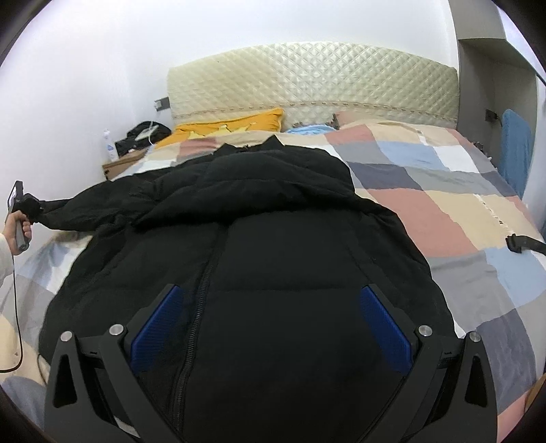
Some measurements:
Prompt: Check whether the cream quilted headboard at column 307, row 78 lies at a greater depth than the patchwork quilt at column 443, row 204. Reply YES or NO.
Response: YES

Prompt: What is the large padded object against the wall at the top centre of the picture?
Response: A cream quilted headboard

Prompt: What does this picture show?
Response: A gripper's view of a bedroom, with a large black garment spread over a bed covered in multicoloured bedding and a hand at the left edge.

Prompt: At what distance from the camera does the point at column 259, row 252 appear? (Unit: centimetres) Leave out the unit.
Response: 25.8

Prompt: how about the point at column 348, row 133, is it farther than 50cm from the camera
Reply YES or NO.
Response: YES

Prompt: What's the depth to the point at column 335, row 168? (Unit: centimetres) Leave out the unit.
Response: 38.5

